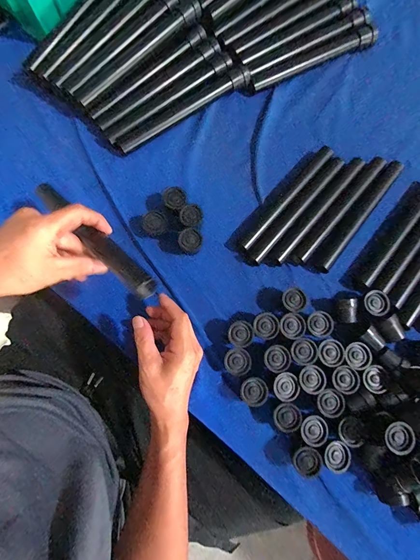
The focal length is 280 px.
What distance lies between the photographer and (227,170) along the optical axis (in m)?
0.451

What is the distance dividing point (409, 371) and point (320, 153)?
34.3cm

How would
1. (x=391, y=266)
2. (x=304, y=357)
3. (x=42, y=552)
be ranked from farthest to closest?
(x=391, y=266)
(x=304, y=357)
(x=42, y=552)

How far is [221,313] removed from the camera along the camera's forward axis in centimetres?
40.3

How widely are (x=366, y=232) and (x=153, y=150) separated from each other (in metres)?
0.360

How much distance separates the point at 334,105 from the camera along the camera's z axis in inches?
18.69

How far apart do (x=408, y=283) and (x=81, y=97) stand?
569mm

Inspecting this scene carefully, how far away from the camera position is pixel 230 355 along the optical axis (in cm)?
36.6

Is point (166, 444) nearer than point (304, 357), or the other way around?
point (166, 444)

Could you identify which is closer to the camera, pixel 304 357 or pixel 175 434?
pixel 175 434

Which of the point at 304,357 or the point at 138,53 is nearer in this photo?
the point at 304,357

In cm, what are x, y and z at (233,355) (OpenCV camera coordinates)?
(3.2, 10.0, 36.6)

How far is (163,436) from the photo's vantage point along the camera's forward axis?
0.316m

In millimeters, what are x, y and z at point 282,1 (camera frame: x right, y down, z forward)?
(129, -499, 494)

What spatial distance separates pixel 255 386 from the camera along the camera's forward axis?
0.357 metres

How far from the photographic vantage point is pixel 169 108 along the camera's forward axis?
452mm

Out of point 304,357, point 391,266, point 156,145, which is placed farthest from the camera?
point 156,145

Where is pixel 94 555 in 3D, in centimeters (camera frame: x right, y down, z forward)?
(-10.0, 23.8, 23.8)

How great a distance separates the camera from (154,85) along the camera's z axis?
45.3cm

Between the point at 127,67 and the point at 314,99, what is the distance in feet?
1.030

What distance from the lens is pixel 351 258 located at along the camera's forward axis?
1.358 feet

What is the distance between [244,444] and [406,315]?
0.287m

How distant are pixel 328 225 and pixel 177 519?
1.408 feet
